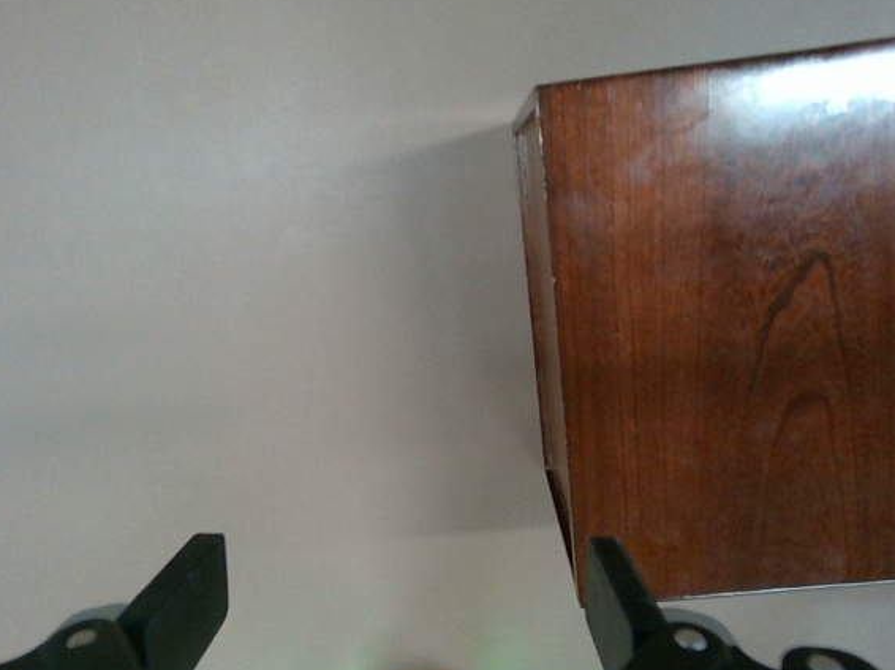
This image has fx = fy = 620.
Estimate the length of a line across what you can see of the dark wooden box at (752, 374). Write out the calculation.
Real size: about 33.8 cm
Opposite edges: (728, 63), (770, 587)
Apparent size = sqrt((770 - 728)^2 + (587 - 63)^2) = 526 px
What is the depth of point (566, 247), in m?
0.37
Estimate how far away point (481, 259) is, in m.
0.58
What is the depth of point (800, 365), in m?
0.38
